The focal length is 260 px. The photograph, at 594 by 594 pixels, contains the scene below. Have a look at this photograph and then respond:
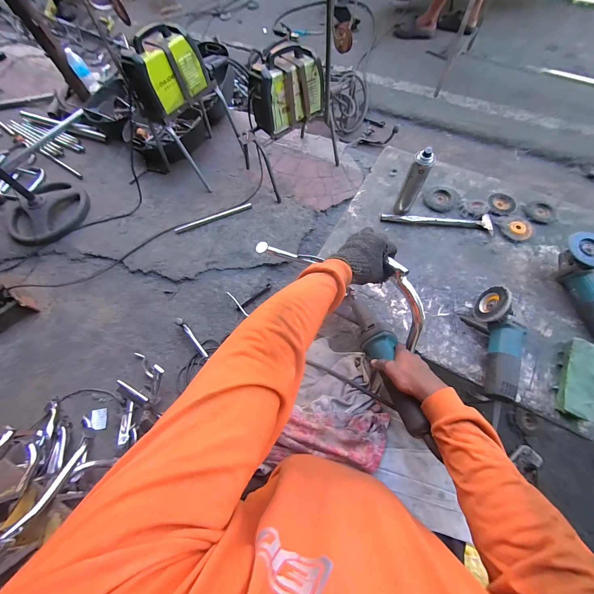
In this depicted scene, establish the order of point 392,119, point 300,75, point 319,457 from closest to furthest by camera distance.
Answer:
1. point 319,457
2. point 300,75
3. point 392,119

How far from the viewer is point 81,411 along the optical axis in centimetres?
104.2

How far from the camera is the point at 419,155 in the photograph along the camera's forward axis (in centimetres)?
65.6

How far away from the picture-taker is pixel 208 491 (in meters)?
0.19

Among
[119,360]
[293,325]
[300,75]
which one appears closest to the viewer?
[293,325]

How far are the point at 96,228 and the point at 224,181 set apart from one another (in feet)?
2.27

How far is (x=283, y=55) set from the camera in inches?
39.40

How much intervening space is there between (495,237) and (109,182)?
1882 mm

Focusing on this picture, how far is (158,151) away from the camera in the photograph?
4.440 ft

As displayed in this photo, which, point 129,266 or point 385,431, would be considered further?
point 129,266

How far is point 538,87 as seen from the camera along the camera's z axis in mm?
1522

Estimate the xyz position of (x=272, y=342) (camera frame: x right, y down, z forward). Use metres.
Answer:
(-0.029, 0.053, 0.312)

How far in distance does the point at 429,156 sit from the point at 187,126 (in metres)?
1.48

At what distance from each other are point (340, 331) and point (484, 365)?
549 millimetres

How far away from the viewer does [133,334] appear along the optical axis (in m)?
1.11

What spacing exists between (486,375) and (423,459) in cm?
30.4

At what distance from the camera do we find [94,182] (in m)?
1.48

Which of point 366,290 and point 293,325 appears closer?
point 293,325

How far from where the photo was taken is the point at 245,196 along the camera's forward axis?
1.40 metres

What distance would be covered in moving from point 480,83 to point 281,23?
1.49 m

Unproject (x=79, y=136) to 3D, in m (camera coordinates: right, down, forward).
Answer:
(-1.299, -0.954, 1.572)

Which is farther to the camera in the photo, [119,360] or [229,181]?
[229,181]

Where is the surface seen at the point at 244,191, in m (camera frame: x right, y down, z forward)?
(-0.283, -0.567, 1.413)
